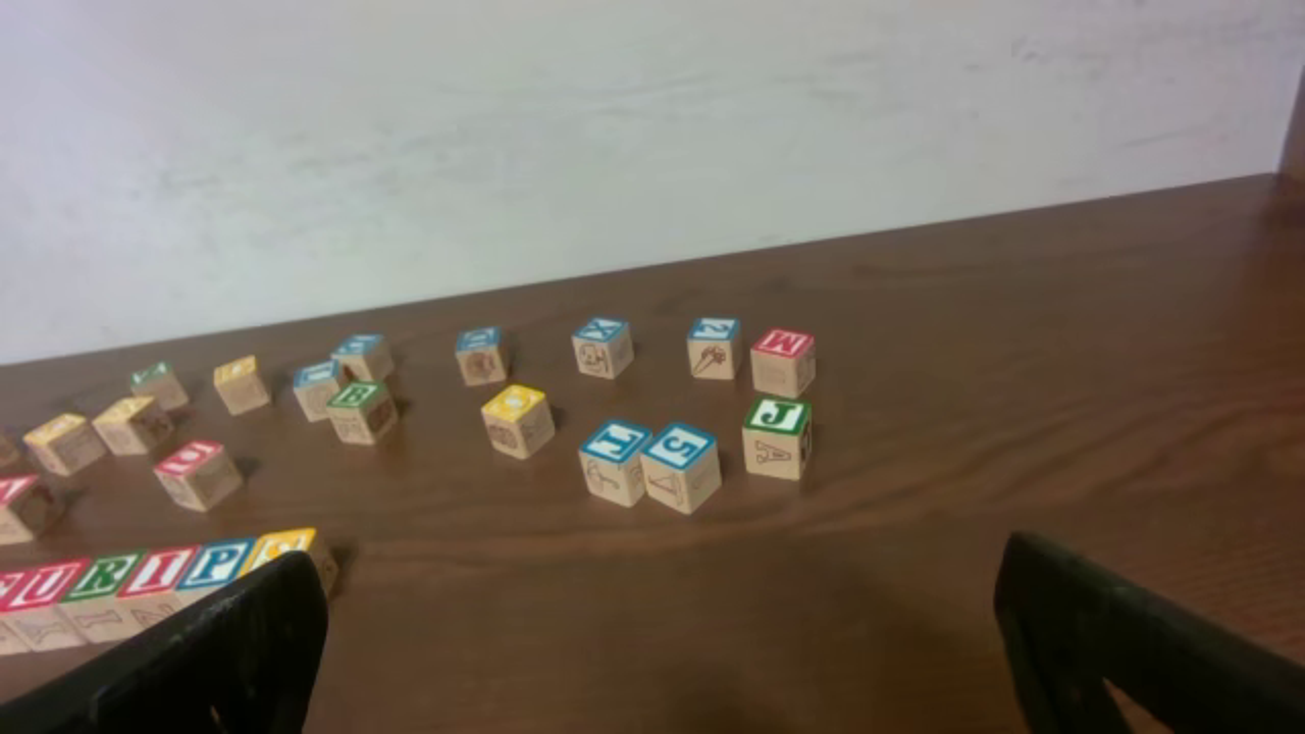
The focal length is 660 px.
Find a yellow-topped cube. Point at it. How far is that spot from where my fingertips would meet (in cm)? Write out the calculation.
Where the fingertips would meet: pixel (644, 606), depth ≈ 9.5 cm
Yellow-topped cube: pixel (518, 416), depth ≈ 38.5 cm
Forward = object depth - fingertip depth = 38.5 - 9.5 = 29.0 cm
Right of the fingertips ≈ -7.3 cm
Down from the fingertips ≈ -0.4 cm
Straight-line distance = √(forward² + right² + down²) = √(29.0² + (-7.3)² + (-0.4)²) = 29.9 cm
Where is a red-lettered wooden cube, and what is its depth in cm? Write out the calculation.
Pixel: (196, 472)
Edge pixels: (180, 448), (217, 502)
Apparent span = √((217 - 180)² + (502 - 448)²) = 65 px
True span ≈ 4.1 cm
Distance = focal length · true span / apparent span = 660 · 4.1 / 65 = 41.6 cm
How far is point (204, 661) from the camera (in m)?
0.070
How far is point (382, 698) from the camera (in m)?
0.275
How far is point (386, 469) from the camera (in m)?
0.411
